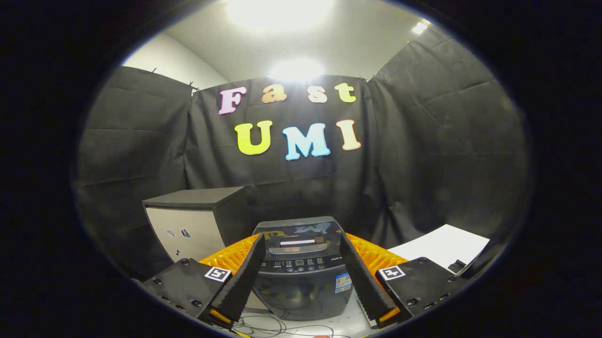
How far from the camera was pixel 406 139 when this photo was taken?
0.862 meters

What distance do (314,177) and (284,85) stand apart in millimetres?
1011

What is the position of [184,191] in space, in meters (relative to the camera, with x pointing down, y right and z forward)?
(0.097, -0.629, 0.618)

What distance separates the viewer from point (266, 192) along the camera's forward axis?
3.662 ft

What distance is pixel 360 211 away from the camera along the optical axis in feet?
3.782

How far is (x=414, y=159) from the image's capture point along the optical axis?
81.9 centimetres

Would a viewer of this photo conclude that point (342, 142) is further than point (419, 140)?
Yes

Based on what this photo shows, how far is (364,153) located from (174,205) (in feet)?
4.119

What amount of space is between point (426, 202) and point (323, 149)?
86.5cm

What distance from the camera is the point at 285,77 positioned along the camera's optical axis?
3.894ft

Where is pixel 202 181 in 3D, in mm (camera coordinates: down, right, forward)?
(57, -801, 1023)

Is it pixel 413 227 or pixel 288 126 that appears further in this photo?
pixel 288 126

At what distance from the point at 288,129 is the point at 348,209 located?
2.829 feet

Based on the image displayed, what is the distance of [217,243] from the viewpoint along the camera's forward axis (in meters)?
0.376

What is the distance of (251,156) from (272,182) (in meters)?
0.291

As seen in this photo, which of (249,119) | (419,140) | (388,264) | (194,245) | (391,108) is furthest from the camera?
(249,119)

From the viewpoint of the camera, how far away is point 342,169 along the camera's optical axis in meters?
1.144

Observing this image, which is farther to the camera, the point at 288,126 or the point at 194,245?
the point at 288,126

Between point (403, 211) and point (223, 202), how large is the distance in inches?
42.86

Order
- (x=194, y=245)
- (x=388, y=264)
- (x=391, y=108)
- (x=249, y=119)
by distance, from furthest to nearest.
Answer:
(x=249, y=119) → (x=391, y=108) → (x=194, y=245) → (x=388, y=264)

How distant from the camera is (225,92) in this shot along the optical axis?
3.677ft

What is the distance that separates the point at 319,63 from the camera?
201.8cm

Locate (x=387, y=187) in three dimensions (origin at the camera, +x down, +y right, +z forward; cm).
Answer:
(9.9, 62.0, 103.2)
